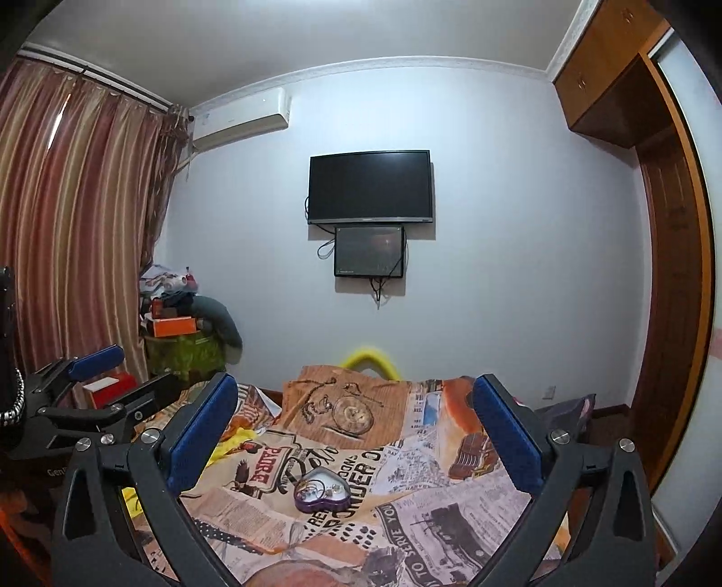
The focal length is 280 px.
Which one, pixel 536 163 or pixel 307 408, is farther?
pixel 536 163

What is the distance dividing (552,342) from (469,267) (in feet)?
2.401

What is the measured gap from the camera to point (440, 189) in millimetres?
1488

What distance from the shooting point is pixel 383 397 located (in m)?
0.913

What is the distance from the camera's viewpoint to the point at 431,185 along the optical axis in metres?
1.446

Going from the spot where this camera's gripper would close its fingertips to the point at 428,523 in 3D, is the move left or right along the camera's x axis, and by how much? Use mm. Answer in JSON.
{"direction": "right", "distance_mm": 118}

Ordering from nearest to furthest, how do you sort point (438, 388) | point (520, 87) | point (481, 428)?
point (481, 428)
point (438, 388)
point (520, 87)

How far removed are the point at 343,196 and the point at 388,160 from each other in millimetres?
343

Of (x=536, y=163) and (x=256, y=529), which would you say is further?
(x=536, y=163)

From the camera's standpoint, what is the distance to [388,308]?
5.302 feet

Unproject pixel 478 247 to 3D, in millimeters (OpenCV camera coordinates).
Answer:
(727, -294, 1467)

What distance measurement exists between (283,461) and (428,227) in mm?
1396

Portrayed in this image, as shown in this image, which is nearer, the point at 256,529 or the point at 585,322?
the point at 256,529

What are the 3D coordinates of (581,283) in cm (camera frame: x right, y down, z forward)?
(145.3, -9.9, 131.7)

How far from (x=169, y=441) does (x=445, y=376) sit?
1.679 m

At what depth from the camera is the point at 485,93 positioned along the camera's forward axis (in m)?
1.341

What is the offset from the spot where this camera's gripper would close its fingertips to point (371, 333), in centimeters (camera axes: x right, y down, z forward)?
(11.3, 16.5, 152.0)

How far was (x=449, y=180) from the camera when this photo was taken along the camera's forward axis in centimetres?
147.2

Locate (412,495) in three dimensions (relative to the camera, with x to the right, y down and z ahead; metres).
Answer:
(0.104, 0.337, 0.384)

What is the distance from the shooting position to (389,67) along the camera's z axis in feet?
4.839

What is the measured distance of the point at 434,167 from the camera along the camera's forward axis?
4.869 ft

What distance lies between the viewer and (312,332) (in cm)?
173.2

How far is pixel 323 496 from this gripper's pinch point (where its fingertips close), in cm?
41.1

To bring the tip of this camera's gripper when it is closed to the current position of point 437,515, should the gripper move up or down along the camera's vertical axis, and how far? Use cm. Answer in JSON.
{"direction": "down", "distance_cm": 31.6}

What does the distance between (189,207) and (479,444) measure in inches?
93.87

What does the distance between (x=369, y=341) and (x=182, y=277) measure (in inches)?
52.03

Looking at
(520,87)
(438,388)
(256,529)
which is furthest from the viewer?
(520,87)
